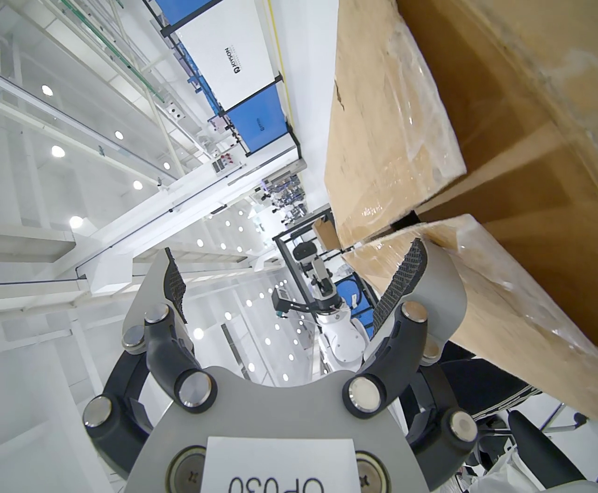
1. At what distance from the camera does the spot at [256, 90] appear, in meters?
The spot at [256, 90] sits about 3.451 m away.
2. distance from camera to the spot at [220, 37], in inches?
98.5 in from the camera.
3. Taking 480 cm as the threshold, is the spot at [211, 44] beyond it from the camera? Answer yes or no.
No
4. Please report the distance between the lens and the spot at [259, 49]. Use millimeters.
Approximately 2860 mm.
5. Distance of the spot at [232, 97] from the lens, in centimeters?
Around 336.2 cm.
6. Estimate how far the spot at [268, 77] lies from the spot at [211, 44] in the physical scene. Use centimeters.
Best guess: 102.4 cm.
